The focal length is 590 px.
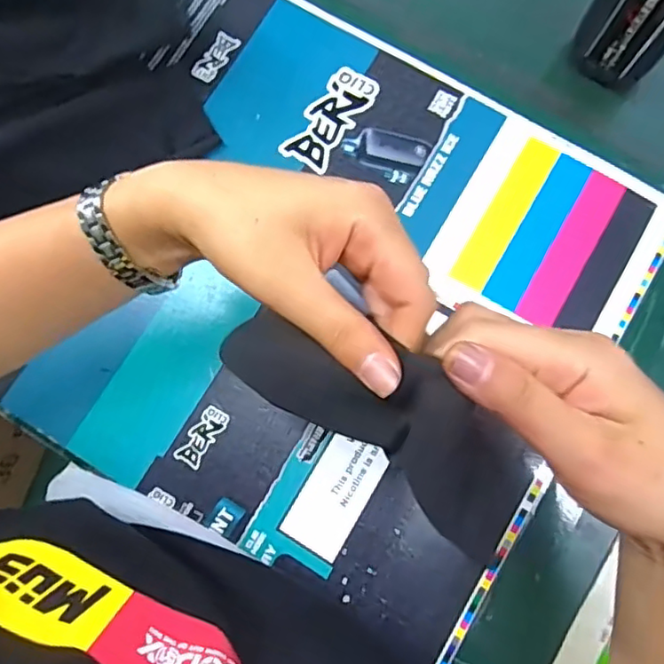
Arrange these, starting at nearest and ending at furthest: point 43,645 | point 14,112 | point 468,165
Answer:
point 43,645, point 14,112, point 468,165

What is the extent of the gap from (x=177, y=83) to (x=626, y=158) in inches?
13.56

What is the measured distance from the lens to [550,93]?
0.445 meters

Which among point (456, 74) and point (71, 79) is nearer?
point (71, 79)

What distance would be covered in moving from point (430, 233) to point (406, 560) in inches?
8.83

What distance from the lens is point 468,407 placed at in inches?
8.94

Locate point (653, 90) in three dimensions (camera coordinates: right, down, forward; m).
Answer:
(0.252, -0.190, 0.439)

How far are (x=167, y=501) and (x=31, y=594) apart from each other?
0.586ft

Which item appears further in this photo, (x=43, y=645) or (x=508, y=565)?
(x=508, y=565)

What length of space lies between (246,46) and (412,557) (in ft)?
1.286

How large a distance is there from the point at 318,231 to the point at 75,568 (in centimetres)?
16.5

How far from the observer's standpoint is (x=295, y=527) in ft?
1.305

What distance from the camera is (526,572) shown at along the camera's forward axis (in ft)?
1.276

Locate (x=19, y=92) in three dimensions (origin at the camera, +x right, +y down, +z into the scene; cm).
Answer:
(-20.2, -15.6, 38.2)

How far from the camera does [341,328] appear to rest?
0.228 m

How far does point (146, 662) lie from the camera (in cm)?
22.2

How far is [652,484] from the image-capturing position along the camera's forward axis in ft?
0.667

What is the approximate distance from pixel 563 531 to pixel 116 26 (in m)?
0.451

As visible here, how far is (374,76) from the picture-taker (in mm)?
441

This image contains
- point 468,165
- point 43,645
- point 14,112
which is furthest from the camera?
point 468,165

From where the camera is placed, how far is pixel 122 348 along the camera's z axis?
1.389 feet

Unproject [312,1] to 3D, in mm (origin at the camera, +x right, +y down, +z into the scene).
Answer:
(-15, -261, 451)
